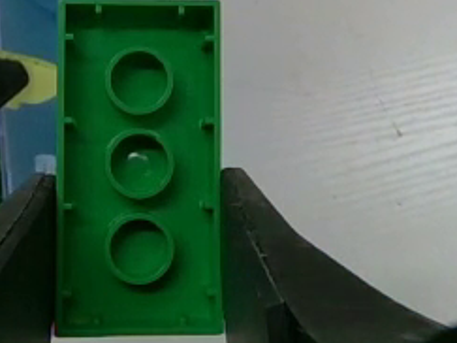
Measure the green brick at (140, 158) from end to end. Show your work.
True size ≈ 6.2 cm
Endpoints: (140, 0), (140, 334)
Size in the image = 334 - 0 = 334 px
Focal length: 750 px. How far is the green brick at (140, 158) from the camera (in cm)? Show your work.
Distance = focal length × true size / size in the image = 750 × 6.2 / 334 = 13.9 cm
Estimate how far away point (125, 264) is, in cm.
13.7
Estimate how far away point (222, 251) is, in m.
0.130
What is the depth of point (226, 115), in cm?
43.3
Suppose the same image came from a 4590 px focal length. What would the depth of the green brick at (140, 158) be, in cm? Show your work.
Distance = focal length × true size / size in the image = 4590 × 6.2 / 334 = 85.2 cm
